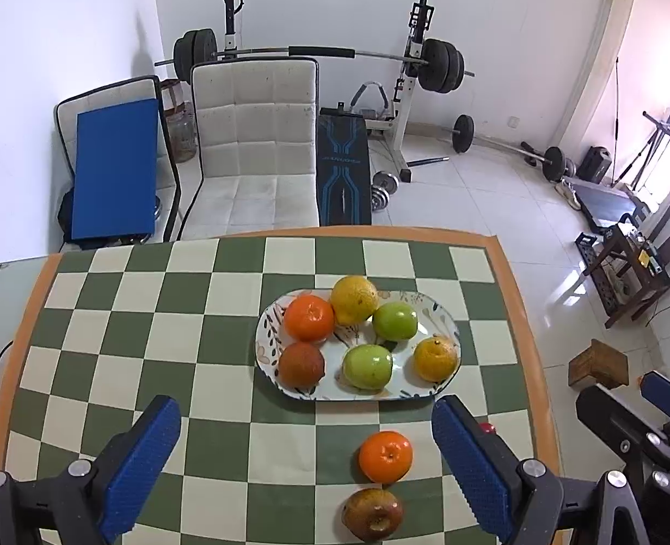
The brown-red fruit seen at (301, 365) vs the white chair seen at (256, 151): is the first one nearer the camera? yes
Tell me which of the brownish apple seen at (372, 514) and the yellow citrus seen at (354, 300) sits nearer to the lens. brownish apple
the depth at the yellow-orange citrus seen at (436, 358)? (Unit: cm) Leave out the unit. 38.5
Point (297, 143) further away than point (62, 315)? yes
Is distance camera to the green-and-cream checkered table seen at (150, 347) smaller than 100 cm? yes
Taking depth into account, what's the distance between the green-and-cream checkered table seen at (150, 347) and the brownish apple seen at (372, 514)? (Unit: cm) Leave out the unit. 36.1
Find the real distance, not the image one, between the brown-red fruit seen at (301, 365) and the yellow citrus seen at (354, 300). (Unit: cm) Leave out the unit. 10.5
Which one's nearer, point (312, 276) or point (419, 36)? point (312, 276)
